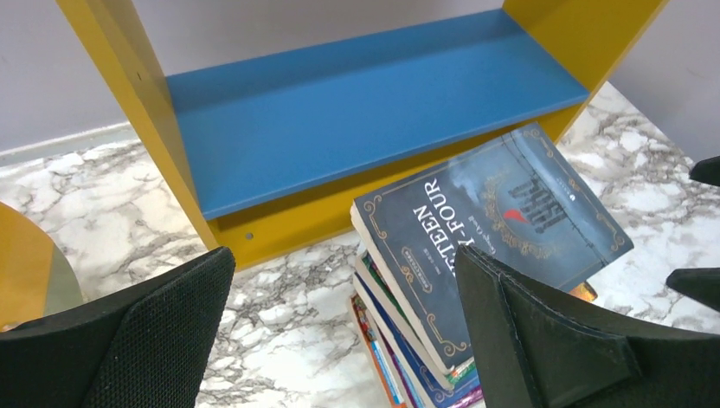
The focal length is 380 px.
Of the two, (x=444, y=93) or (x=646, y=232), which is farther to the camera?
(x=646, y=232)

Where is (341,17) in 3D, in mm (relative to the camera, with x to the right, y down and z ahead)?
(-29, -289, 582)

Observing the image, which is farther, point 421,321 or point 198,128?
point 198,128

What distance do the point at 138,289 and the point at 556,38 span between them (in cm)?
57.1

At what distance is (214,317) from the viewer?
0.424ft

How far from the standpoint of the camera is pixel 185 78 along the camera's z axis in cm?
43.7

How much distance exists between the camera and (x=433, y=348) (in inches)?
10.42

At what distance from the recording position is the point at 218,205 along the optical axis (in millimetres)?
351

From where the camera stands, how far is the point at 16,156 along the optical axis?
0.538 metres

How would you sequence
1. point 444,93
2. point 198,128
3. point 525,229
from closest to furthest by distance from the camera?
point 525,229, point 198,128, point 444,93

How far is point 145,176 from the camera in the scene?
531 mm

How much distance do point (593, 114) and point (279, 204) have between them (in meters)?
0.577

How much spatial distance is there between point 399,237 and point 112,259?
37.9 cm

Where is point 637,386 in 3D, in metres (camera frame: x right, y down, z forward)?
(0.042, 0.028, 0.056)

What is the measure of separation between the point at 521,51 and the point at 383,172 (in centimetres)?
25.3

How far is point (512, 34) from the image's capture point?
0.535 m

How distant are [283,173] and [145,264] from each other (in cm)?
23.2

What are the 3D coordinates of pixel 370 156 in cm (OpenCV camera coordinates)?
(1.1, -5.0, 39.7)

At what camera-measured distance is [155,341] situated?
0.304ft

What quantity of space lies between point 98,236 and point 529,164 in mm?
516

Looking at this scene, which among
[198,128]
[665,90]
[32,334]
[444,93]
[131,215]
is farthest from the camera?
[665,90]

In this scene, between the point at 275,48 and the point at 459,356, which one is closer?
the point at 459,356

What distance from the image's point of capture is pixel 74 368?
0.066m
